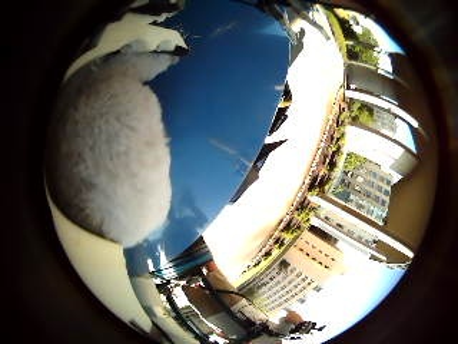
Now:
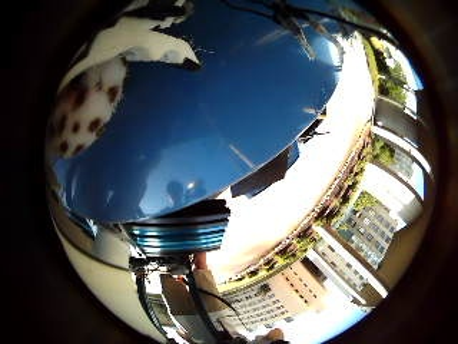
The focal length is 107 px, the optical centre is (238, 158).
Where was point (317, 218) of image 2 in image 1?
[309, 189]
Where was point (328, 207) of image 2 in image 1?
[317, 176]
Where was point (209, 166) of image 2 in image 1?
[172, 243]
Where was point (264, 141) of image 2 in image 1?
[196, 222]
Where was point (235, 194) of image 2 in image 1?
hidden
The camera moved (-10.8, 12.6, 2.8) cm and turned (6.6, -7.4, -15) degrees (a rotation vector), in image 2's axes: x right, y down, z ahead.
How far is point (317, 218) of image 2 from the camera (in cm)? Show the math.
In image 1: (309, 189)
Lens distortion: too large to triangulate
Estimated depth: about 338.4 cm
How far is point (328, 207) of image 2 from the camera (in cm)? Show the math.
In image 1: (317, 176)
Lens distortion: too large to triangulate
Estimated depth: about 320.6 cm
